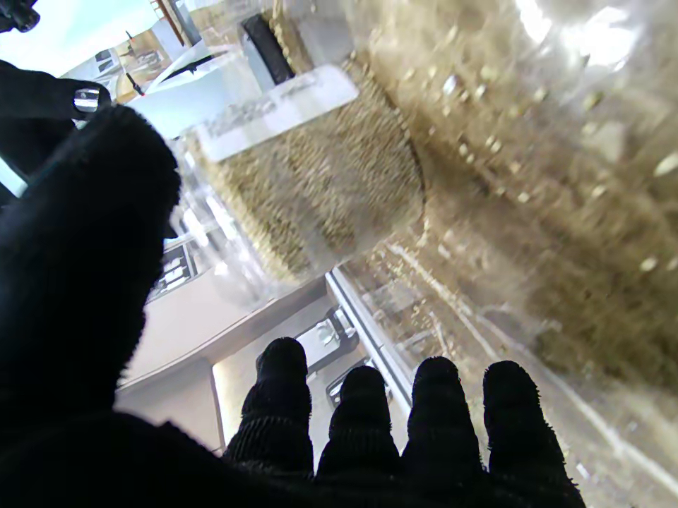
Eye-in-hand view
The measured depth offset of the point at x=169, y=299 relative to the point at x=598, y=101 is 968 mm.
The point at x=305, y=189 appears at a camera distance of 142 mm.
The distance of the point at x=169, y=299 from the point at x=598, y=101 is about 1102 mm.
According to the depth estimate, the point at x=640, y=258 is 80 mm from the camera.
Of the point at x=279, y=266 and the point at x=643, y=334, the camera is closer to the point at x=643, y=334.
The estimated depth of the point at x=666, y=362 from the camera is 88 mm.
